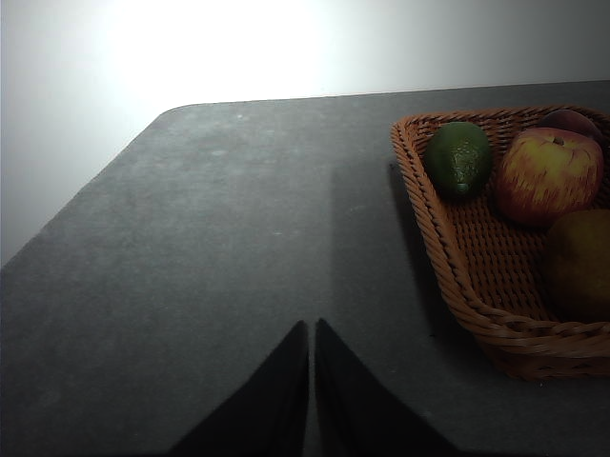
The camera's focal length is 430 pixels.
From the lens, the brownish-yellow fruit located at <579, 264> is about two hundred thirty-seven millimetres away.
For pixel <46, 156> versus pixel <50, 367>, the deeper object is pixel <46, 156>.
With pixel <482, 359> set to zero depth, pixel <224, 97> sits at four hundred fifty-eight millimetres.
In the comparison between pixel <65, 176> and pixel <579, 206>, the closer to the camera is pixel <579, 206>.
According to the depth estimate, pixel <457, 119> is four hundred ten millimetres from the camera.
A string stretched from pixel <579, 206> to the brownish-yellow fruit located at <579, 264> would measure eighty-six millimetres.
